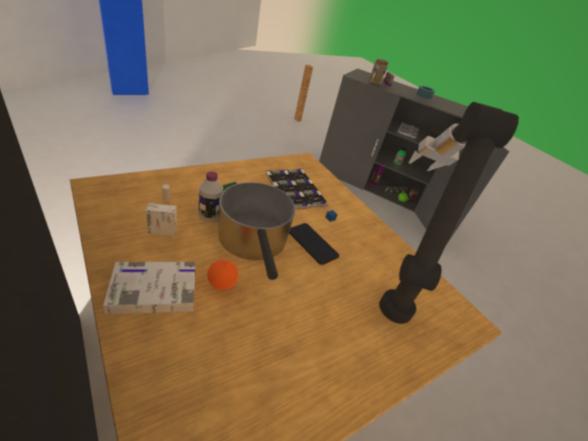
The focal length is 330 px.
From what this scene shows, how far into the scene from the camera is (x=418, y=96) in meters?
2.232

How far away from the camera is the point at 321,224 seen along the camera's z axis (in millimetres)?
1056

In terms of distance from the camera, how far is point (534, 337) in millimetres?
1792

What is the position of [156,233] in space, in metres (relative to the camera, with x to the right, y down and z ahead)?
(-0.362, 0.035, 0.875)

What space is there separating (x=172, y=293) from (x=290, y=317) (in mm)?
267

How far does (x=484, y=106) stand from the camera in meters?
0.620

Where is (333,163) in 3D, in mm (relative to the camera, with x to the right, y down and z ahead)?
(305, -441, 2617)

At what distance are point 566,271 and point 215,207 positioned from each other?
99.90 inches

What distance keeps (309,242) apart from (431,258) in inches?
13.87

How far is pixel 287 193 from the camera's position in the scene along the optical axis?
112.8 cm

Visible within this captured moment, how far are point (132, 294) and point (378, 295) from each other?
58.8 centimetres

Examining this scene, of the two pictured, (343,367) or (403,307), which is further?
(403,307)

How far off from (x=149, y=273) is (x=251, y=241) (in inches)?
9.61

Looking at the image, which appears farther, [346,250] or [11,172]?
[346,250]

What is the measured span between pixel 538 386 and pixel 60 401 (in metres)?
1.883

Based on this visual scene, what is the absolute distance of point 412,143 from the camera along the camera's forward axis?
8.427 ft

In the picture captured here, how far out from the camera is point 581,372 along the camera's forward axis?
1.674 meters

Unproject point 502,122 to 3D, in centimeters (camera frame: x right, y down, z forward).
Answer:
(37.5, -17.6, 60.9)

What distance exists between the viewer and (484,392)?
4.854ft

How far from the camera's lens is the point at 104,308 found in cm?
66.7

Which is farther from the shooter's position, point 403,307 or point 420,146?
point 420,146
